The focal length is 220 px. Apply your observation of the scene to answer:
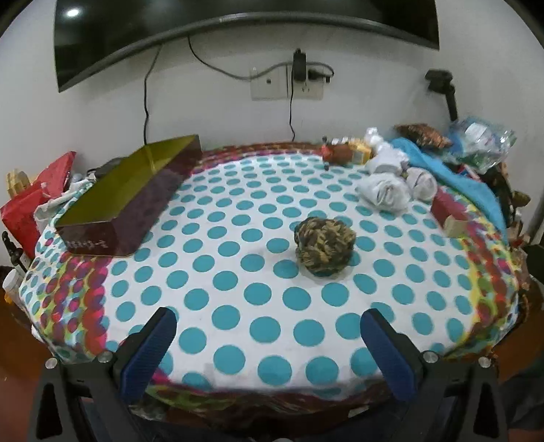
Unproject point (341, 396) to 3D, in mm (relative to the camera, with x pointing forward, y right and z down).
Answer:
(116, 50, 122)

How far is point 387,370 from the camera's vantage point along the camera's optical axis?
67 mm

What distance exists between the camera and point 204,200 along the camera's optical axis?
0.326m

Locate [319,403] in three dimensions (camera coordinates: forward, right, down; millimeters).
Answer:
(116, 34, 127)

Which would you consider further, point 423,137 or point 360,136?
point 360,136

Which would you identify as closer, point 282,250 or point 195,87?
point 282,250

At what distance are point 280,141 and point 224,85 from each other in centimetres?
20.3

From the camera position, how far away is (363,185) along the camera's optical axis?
11.76 inches

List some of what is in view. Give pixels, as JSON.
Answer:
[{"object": "open rectangular tray", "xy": [126, 198]}]

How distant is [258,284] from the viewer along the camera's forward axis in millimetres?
198

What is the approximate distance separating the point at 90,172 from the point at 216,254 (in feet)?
1.808

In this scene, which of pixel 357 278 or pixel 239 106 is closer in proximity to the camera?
pixel 357 278

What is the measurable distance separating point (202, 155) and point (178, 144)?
0.065 metres

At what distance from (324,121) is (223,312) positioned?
0.508 metres

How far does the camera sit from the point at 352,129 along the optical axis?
529mm

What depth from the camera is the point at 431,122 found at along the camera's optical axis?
1.612ft

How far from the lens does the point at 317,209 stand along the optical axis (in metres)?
0.291

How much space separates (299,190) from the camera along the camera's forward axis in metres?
0.336
